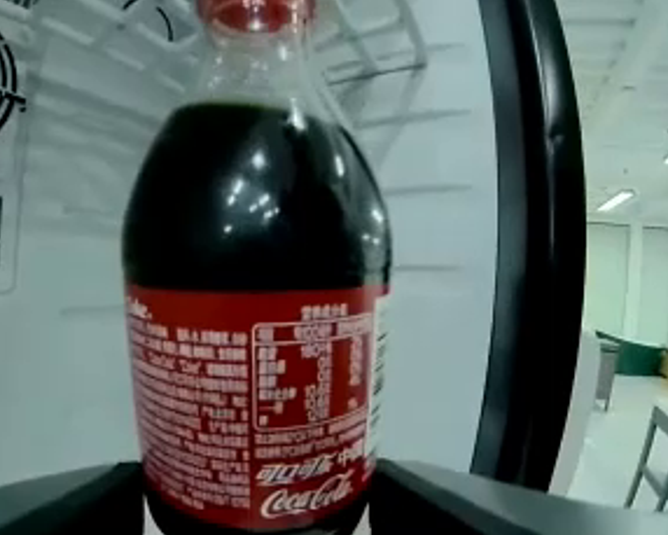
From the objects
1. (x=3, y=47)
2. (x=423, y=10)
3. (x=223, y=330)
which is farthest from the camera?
(x=423, y=10)

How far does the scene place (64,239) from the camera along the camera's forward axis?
0.162 m

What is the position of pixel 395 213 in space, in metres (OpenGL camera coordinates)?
(0.033, 0.028, -0.190)

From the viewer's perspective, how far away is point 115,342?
0.631 feet

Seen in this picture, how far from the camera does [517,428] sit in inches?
7.10

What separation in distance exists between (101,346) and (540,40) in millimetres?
320

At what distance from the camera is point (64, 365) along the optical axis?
16.0 cm

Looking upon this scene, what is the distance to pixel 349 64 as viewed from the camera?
19.8 cm

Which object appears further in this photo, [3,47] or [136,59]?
[136,59]

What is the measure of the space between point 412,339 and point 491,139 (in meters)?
0.111

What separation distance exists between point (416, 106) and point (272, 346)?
0.557 feet

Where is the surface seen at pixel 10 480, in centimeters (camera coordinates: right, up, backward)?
(-17.2, -11.8, -12.2)

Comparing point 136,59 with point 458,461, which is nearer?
point 458,461

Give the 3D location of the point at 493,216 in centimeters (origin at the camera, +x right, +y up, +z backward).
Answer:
(8.0, 2.6, -17.5)

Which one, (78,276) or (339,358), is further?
(78,276)

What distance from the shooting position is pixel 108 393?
0.185 meters

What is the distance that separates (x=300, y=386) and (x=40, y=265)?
0.568 ft

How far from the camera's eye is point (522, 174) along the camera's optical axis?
0.605 feet

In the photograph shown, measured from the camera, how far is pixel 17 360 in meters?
0.135

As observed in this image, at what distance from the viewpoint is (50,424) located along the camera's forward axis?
0.149m

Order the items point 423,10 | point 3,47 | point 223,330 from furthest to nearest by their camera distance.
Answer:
1. point 423,10
2. point 3,47
3. point 223,330

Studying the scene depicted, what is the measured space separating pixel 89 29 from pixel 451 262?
0.256 m
